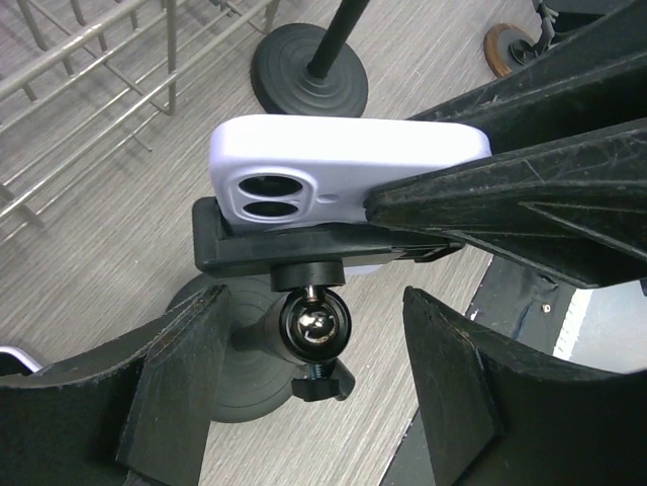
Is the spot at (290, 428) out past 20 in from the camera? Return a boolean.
false
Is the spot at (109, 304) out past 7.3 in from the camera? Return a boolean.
true
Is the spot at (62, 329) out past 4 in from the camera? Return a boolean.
true
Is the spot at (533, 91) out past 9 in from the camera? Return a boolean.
false
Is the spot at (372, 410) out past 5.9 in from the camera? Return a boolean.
true
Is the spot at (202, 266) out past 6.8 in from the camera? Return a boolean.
false
